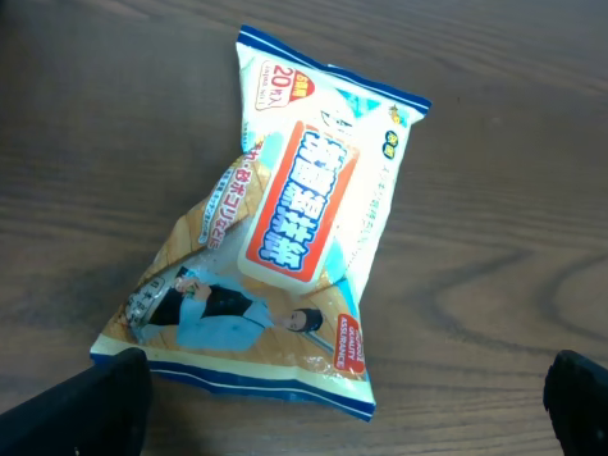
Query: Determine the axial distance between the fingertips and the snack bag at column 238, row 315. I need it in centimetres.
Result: 9.3 centimetres
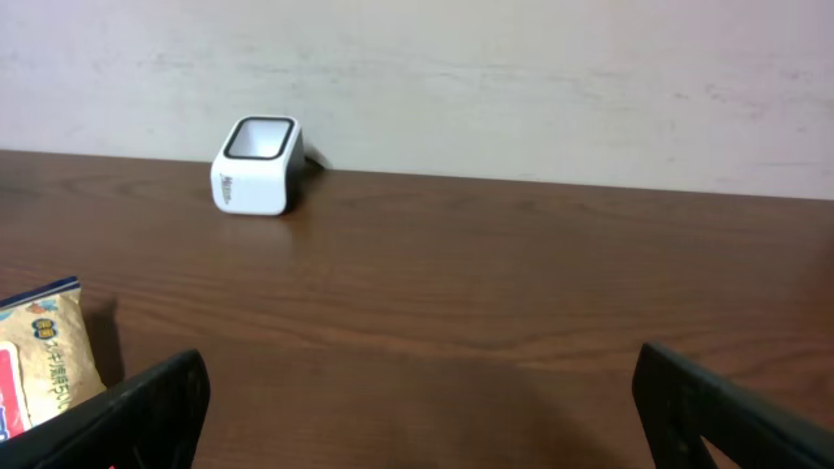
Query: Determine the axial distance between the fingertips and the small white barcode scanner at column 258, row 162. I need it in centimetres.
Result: 39.3 centimetres
